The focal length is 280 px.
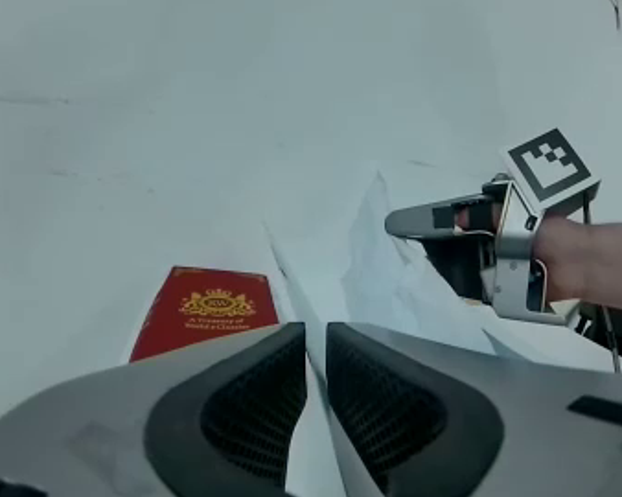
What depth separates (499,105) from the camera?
0.560 metres

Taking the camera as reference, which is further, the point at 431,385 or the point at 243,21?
the point at 243,21

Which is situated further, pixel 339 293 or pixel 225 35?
pixel 339 293

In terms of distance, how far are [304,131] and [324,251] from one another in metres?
0.233

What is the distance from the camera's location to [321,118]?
17.82 inches

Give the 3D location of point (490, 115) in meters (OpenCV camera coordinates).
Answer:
(0.448, -0.309, 0.560)

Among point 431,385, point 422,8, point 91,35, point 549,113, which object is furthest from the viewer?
point 549,113

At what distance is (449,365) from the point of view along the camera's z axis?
0.080 m

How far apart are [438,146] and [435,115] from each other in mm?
69

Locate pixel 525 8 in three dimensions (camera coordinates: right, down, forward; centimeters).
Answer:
(63.2, -64.6, 48.4)

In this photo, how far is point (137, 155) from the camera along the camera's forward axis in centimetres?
38.8

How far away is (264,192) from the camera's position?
472 millimetres

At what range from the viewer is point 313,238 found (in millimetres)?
532

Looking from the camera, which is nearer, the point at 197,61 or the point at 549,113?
the point at 197,61

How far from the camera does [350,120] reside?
46.9 centimetres

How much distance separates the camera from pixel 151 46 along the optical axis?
328 millimetres

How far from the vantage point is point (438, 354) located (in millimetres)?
88

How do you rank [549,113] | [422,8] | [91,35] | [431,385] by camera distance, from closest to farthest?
[431,385] < [91,35] < [422,8] < [549,113]

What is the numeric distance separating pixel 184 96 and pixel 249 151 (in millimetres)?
141

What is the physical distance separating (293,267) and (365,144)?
275 millimetres

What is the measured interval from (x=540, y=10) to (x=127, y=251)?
1.251 meters

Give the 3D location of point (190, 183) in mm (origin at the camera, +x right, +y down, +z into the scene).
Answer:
(-202, -104, 430)

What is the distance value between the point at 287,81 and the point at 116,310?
52.4 cm
